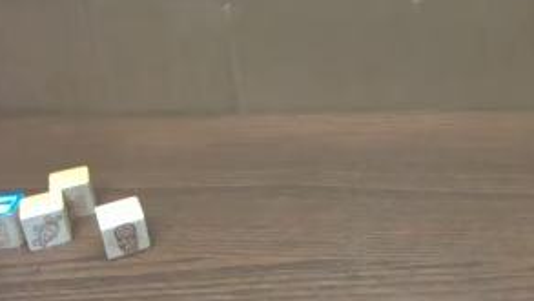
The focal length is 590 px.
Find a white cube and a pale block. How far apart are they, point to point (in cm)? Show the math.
White cube: at (121, 216), depth: about 42.2 cm
Pale block: at (42, 208), depth: about 43.4 cm
Difference in the image plane: about 6.3 cm
Depth difference = 43.4 - 42.2 = 1.2 cm
Straight-line distance = sqrt(difference in the image plane^2 + depth difference^2) = sqrt(6.3^2 + 1.2^2) = 6.4 cm
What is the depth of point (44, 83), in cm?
66.9
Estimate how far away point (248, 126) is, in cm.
62.0
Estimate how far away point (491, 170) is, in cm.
50.9
